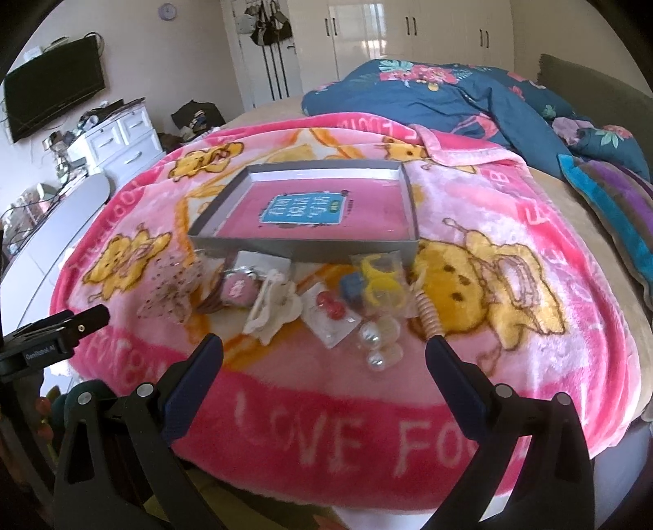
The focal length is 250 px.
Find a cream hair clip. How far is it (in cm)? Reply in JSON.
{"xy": [272, 310], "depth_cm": 22.3}
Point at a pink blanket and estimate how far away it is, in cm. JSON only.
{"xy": [286, 428], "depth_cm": 17.6}
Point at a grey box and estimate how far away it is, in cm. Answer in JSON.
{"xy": [310, 249], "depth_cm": 28.7}
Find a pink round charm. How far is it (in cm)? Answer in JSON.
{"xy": [237, 292], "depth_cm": 24.1}
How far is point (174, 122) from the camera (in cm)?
170.4
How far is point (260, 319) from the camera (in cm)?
22.1
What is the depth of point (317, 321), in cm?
22.9
